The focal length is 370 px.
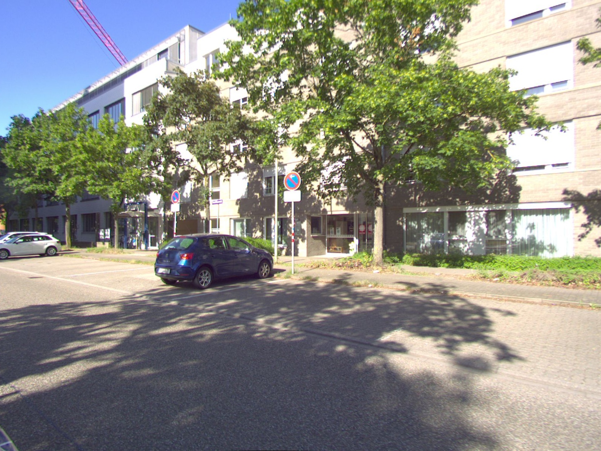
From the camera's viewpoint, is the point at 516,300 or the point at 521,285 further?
the point at 521,285

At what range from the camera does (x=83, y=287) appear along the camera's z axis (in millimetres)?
10653

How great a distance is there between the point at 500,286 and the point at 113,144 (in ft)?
66.0

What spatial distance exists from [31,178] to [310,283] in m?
26.1

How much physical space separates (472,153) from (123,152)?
20.8m

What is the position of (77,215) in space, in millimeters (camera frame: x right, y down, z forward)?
(-25354, -1111, 40681)

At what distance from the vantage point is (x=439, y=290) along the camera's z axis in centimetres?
906

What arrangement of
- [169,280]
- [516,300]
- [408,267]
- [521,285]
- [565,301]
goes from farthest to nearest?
[408,267]
[169,280]
[521,285]
[516,300]
[565,301]

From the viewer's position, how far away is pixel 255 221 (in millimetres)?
23776

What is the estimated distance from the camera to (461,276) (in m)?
11.1

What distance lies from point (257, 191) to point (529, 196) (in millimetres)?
14432

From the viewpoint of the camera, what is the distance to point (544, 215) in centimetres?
1501

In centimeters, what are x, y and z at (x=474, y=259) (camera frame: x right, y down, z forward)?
(602, 116, 1354)

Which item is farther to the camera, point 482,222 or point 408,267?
point 482,222

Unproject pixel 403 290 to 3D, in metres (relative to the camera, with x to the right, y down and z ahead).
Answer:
(2.51, 1.55, 9.43)

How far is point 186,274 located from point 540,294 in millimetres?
7967

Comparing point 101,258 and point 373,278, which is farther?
point 101,258

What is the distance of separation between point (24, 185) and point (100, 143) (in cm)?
977

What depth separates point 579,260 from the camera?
11793 millimetres

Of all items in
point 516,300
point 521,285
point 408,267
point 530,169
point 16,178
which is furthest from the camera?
point 16,178

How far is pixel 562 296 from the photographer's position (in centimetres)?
798

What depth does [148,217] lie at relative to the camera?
96.9 feet

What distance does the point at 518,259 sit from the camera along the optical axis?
42.0ft
